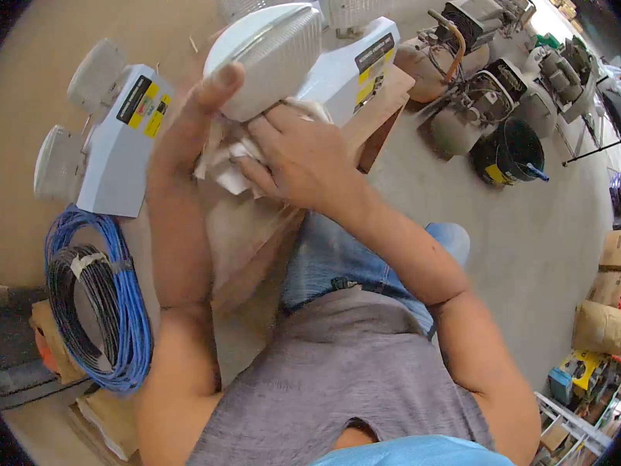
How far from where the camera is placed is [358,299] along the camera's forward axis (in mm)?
406

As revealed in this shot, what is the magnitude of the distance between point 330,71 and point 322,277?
38.9cm

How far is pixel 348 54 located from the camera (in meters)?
0.227

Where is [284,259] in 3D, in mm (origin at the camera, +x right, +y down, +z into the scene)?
(-57, 57, 517)

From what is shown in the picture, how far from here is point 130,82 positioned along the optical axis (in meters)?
0.249

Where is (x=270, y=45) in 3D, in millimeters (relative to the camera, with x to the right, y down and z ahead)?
(-29, -133, 129)

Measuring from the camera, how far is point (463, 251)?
54.6 centimetres

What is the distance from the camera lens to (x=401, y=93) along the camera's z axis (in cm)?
37.4

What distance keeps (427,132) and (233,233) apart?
3.191 feet

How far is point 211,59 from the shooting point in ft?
0.421

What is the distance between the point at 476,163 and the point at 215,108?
1124 millimetres

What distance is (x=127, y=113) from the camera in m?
0.270

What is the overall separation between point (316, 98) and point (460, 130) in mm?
888

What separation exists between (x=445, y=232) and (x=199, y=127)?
2.040 ft

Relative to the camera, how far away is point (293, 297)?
496 mm

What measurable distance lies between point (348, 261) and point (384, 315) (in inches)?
6.71

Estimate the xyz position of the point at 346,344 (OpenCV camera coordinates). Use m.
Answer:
(0.049, 0.155, 0.304)

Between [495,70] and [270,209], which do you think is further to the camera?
[495,70]

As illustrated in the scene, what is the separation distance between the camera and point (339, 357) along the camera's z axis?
272mm
